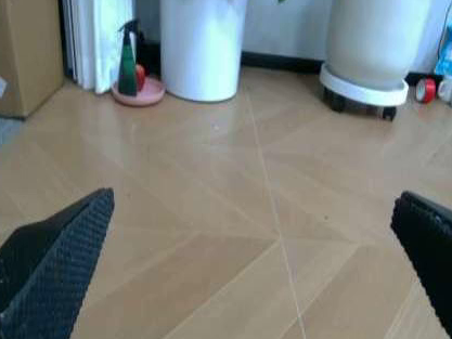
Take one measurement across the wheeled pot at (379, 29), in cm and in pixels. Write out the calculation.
Physical size ~ 36.9 cm
Edge pixels: (329, 20), (421, 37)
Size in the image = sqrt((421 - 329)**2 + (37 - 20)**2) = 94 px
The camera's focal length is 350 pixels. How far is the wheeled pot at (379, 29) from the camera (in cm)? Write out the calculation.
Distance from the camera = focal length * physical size / size in the image = 350 * 36.9 / 94 = 137.4 cm
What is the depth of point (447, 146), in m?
1.422
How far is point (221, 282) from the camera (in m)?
0.743
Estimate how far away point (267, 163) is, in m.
1.147
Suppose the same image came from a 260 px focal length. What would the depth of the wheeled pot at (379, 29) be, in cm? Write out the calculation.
Distance from the camera = focal length * physical size / size in the image = 260 * 36.9 / 94 = 102.1 cm
